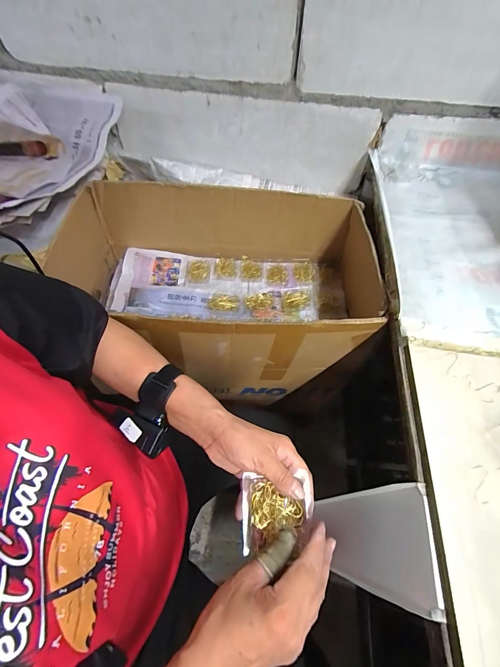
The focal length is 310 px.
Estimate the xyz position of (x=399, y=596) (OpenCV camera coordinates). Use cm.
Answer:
(15.3, 26.9, 31.4)

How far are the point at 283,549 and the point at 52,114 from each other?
2.839 ft

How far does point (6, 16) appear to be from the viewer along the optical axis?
60.8 cm

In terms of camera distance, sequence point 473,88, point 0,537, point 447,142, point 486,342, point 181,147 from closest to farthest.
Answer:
point 0,537 < point 486,342 < point 473,88 < point 447,142 < point 181,147

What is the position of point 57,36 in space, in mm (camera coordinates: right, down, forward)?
(-388, -601, 621)

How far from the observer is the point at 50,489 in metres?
0.235

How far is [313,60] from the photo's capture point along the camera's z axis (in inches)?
23.04

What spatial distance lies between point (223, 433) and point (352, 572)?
0.225 meters

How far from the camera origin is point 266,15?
55.0 centimetres

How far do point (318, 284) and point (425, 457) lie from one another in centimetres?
49.0

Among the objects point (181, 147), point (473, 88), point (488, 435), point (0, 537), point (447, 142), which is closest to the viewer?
point (0, 537)

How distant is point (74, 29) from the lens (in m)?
0.608

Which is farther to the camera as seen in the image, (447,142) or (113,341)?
(447,142)

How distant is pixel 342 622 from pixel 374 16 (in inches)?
52.75

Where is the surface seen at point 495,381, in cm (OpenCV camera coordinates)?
(33.6, 6.6, 42.0)

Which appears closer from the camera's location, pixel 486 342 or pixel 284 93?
pixel 486 342

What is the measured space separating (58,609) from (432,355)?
1.583 ft

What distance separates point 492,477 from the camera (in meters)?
0.352

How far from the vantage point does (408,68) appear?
57.2 centimetres

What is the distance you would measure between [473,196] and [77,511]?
84.1 cm

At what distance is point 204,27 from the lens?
0.571 m

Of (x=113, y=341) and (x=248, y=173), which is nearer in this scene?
(x=113, y=341)

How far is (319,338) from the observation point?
0.514m
